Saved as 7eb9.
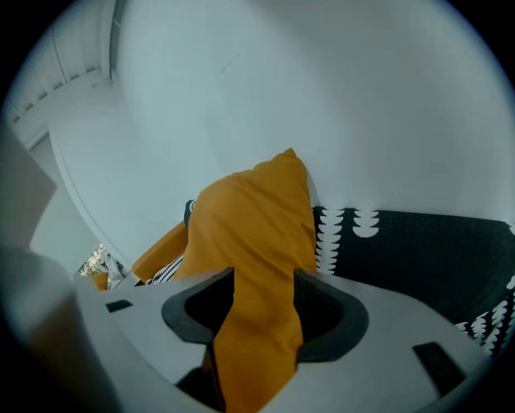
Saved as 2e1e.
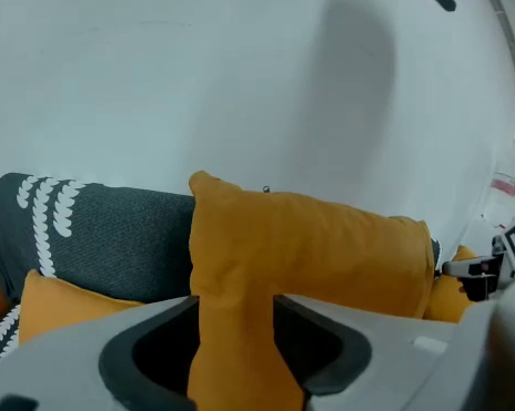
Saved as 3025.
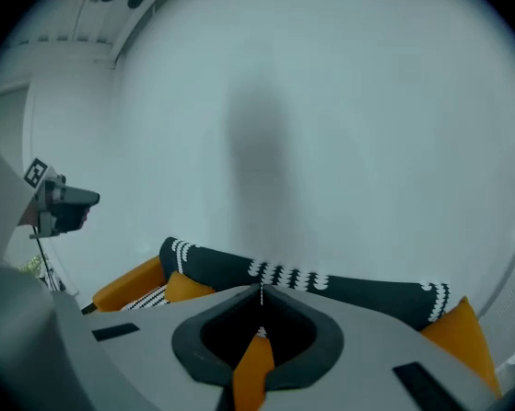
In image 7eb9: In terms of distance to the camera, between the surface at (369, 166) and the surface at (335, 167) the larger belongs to the surface at (335, 167).
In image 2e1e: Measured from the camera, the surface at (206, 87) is 231 millimetres away.
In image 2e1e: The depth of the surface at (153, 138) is 240 millimetres.
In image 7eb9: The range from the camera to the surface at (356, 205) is 219 millimetres.
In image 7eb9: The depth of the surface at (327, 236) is 232 millimetres.
